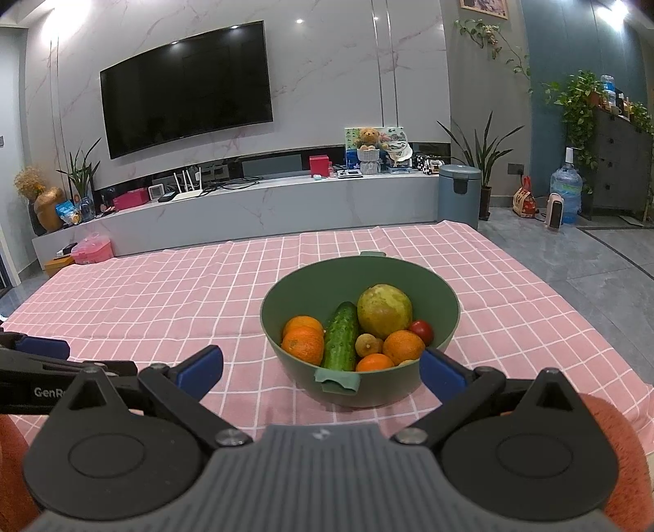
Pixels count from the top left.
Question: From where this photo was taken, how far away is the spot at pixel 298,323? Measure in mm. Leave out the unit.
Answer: 319

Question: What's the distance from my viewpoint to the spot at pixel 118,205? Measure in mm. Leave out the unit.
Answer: 1852

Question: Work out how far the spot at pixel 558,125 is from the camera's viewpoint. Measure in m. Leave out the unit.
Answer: 1.747

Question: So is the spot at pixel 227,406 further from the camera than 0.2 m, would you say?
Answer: yes

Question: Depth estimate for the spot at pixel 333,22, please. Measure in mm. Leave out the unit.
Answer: 1433

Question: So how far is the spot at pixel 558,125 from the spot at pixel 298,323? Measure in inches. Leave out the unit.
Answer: 109.4

